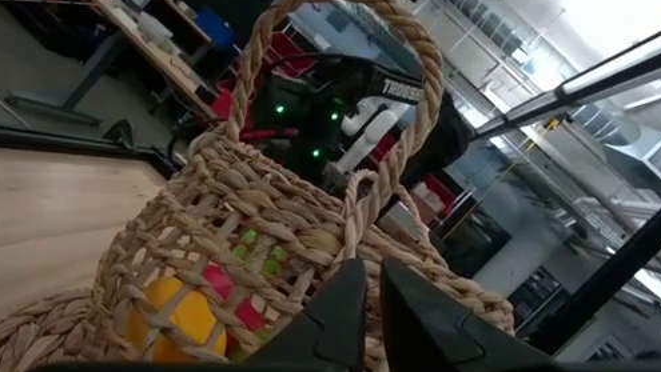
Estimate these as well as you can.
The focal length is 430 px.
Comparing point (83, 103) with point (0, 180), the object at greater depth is point (83, 103).
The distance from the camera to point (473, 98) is 3.94 m.
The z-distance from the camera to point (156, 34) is 2.76 m.
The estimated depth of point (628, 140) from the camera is 2.67 m.
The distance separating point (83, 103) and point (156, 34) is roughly 0.65 m.
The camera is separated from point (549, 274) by 3.99 m.
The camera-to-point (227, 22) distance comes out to 3.81 m.
